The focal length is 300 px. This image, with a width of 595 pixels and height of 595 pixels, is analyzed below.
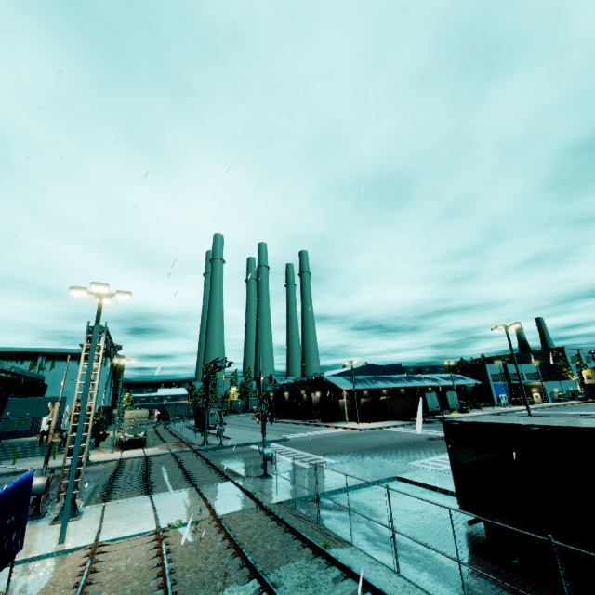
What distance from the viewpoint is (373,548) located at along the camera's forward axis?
966 cm

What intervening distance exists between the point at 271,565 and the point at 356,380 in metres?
49.8

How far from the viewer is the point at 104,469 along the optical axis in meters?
25.1

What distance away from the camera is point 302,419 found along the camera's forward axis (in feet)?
203

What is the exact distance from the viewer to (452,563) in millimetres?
9164

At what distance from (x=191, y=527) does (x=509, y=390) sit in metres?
89.6

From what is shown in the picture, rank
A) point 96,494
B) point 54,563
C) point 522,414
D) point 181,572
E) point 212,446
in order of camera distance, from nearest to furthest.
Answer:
1. point 181,572
2. point 54,563
3. point 96,494
4. point 212,446
5. point 522,414

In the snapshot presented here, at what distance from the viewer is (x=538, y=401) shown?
7281 centimetres

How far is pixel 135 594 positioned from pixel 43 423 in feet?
149

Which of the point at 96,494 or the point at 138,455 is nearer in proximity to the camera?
the point at 96,494

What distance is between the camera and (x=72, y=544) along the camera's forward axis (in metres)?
10.9

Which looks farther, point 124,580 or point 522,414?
point 522,414

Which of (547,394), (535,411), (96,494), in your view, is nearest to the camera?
(96,494)

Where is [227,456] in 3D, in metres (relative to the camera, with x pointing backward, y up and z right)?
(-27.56, -14.77, -6.50)

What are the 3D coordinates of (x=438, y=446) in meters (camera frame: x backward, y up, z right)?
(-26.81, -13.45, 12.69)

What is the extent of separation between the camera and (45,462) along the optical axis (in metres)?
14.4

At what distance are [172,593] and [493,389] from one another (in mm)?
87251

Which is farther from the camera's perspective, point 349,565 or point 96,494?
point 96,494

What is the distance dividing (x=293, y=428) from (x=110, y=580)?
43.8m

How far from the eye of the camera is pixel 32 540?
11.4 m

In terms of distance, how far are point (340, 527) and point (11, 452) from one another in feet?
131

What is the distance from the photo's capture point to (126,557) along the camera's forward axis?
982 centimetres

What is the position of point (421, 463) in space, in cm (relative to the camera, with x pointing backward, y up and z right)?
(-2105, -1174, 878)
